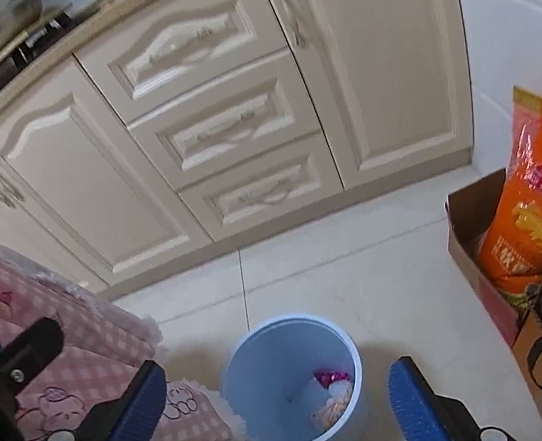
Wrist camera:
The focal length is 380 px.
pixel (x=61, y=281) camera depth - 42.8 centimeters
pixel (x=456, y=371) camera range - 70.1 centimeters
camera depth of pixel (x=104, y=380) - 33.6 centimeters
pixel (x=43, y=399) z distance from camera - 25.2 centimeters
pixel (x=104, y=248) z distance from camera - 106.0 centimeters
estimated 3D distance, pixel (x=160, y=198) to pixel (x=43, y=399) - 75.7 centimeters
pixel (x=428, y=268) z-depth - 89.3 centimeters
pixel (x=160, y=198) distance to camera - 97.4 centimeters
